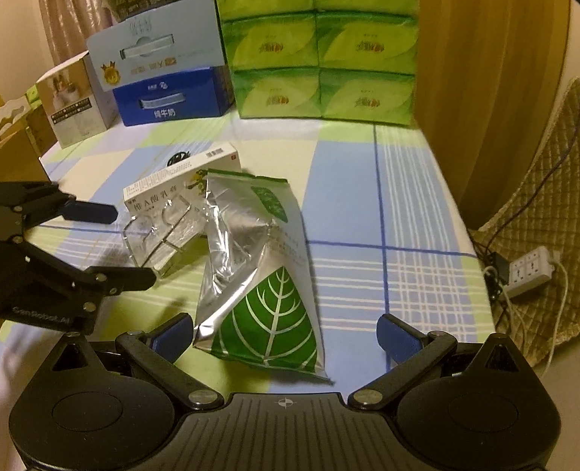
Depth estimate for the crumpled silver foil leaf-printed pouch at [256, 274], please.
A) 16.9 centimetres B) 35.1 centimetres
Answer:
A
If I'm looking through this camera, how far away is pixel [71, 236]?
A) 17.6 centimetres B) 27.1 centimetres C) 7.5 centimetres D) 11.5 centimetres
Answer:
B
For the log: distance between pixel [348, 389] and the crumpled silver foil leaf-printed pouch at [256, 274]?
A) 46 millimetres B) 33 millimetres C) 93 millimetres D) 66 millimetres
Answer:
C
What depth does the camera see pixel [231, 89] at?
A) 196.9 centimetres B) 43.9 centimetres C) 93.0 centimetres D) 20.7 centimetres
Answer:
B
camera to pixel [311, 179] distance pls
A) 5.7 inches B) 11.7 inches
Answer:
B
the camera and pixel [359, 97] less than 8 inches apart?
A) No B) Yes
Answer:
A
